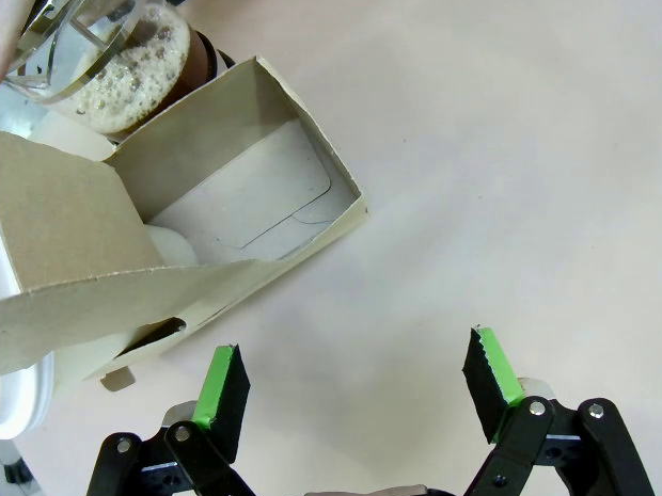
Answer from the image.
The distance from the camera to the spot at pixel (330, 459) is 233 millimeters.
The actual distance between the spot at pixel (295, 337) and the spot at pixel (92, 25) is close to 210 millimeters.
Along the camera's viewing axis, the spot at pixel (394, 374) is 231 millimeters out.
